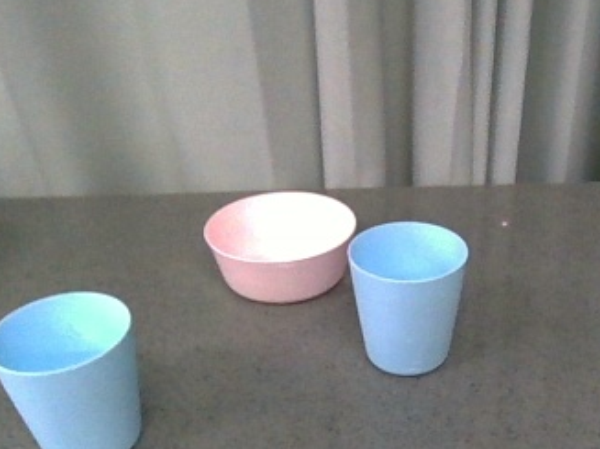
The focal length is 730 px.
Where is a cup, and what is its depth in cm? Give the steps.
Location: (74, 424)
Edge pixels: (18, 412), (135, 344)
Size in the image = sqrt((135 - 18)**2 + (412 - 344)**2) = 135 px
Actual size ~ 7.1 cm
Depth = focal length * actual size / size in the image = 730 * 7.1 / 135 = 38.4 cm
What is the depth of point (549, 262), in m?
0.618
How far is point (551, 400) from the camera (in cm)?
46.9
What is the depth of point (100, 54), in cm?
68.0
